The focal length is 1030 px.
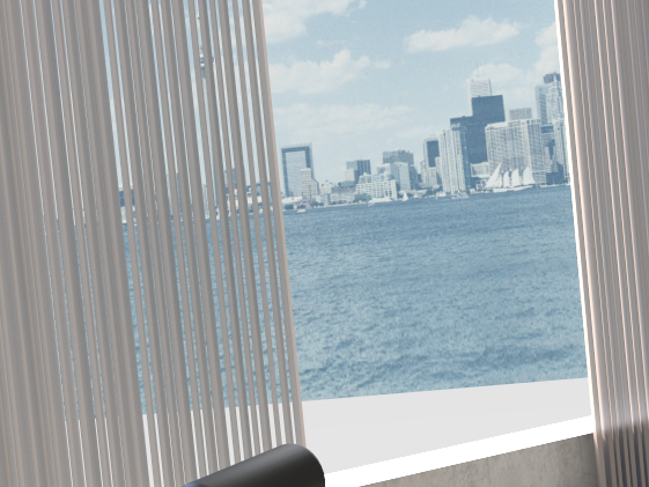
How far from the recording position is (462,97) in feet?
103

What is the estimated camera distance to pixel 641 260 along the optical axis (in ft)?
10.1

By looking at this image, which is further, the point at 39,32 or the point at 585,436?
the point at 585,436

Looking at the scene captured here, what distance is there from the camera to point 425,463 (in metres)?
2.94

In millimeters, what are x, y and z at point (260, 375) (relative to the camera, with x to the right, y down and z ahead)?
(-159, 329, 2566)

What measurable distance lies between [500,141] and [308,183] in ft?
19.9

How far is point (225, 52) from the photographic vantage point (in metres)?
2.54

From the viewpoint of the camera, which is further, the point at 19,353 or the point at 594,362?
the point at 594,362

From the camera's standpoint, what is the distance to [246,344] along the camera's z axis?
8.37 ft

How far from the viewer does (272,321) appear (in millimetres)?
32242

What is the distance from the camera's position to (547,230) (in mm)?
31352

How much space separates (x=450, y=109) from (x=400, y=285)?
5.63m

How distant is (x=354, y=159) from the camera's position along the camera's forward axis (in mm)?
31785

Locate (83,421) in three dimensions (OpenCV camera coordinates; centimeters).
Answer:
(-56, 41, 238)

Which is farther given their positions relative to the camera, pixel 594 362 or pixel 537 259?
pixel 537 259

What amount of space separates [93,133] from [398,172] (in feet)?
96.7

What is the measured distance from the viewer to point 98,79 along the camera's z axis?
2405mm

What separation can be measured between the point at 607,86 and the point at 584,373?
2960cm

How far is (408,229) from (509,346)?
476 cm

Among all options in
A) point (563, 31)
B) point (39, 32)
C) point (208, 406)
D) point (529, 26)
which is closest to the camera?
point (39, 32)

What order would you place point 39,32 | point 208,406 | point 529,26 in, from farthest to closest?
point 529,26
point 208,406
point 39,32

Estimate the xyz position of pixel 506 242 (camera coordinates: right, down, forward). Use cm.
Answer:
(559, -4, 3148)

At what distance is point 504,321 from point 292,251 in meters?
6.94
